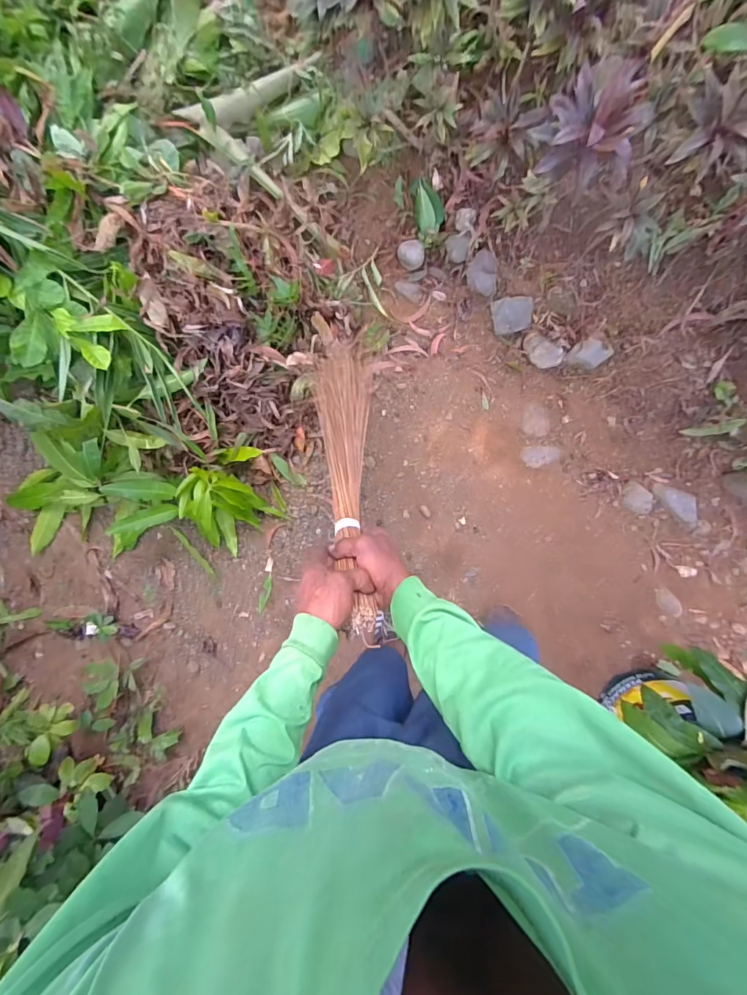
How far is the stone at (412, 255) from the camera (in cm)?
113.2
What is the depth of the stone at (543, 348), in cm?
114.4
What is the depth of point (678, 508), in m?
1.138
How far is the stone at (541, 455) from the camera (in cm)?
119.7
